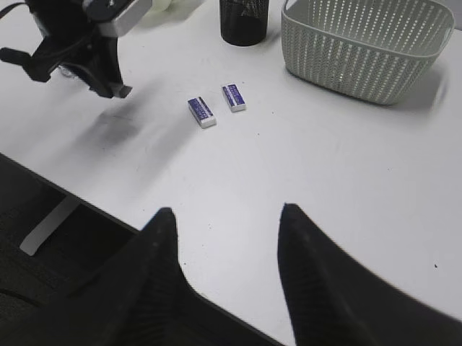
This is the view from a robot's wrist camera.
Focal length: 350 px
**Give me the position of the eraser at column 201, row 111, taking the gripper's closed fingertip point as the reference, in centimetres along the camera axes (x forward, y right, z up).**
(34.2, -4.0, 8.9)

